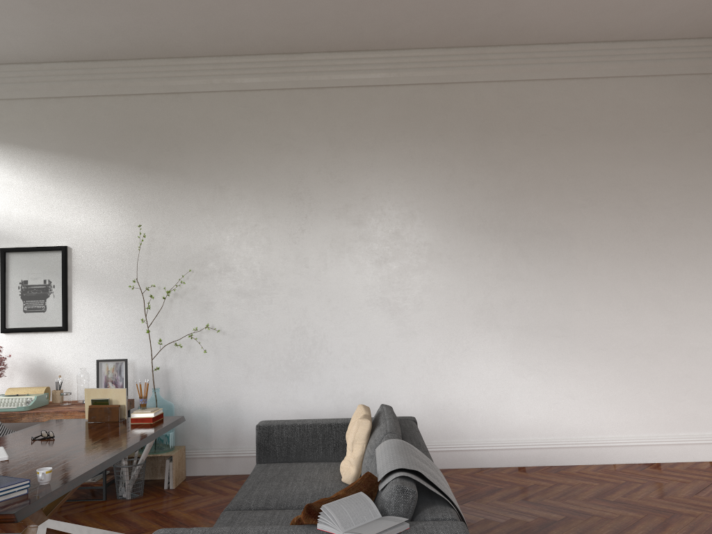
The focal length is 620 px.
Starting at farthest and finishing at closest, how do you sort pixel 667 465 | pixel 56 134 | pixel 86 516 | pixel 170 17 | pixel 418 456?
pixel 56 134, pixel 667 465, pixel 170 17, pixel 86 516, pixel 418 456

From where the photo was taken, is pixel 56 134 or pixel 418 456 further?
pixel 56 134

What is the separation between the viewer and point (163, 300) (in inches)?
231

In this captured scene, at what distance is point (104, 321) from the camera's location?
5.87 m

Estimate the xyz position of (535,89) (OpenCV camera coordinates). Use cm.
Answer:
(172, -184, 593)

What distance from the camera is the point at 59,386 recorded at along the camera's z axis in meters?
5.62

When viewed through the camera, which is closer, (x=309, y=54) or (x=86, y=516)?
(x=86, y=516)

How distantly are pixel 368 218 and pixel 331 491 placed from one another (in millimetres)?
2828

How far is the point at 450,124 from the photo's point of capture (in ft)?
19.4

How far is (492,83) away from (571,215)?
1.48 metres

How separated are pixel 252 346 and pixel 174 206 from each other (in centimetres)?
154

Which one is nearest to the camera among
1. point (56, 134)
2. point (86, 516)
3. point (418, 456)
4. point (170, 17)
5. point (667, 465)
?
point (418, 456)

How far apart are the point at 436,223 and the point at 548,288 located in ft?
4.00

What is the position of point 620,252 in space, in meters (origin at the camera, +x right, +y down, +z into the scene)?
(2.50, -0.26, 5.83)

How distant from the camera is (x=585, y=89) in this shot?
233 inches

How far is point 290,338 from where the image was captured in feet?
19.2

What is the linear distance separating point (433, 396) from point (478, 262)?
1.33 metres

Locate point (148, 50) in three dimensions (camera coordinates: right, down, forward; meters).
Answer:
(-1.95, -2.16, 5.79)

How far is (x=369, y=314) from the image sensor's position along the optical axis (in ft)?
19.2

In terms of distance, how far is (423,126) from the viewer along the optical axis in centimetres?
592

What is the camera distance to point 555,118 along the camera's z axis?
5.91 m

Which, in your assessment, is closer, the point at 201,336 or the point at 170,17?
the point at 170,17

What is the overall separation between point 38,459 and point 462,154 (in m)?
4.35
